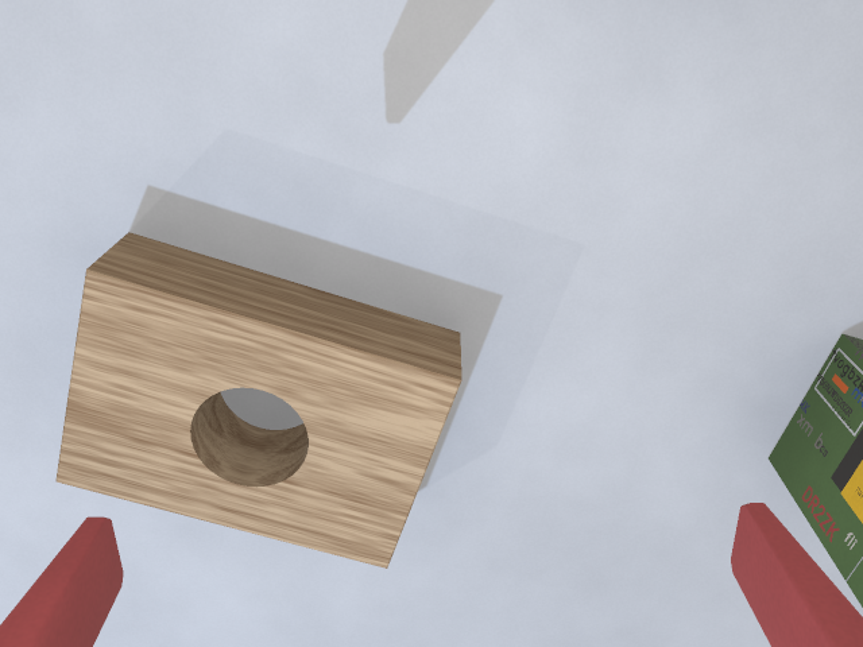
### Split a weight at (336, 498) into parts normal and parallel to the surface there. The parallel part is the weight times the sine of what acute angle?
0 degrees

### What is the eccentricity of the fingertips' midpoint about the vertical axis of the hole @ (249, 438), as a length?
0.061 metres

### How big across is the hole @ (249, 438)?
0.033 metres

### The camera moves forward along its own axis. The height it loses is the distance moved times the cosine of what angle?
26 degrees

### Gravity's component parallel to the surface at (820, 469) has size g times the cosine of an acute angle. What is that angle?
0 degrees

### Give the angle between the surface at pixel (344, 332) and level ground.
90 degrees

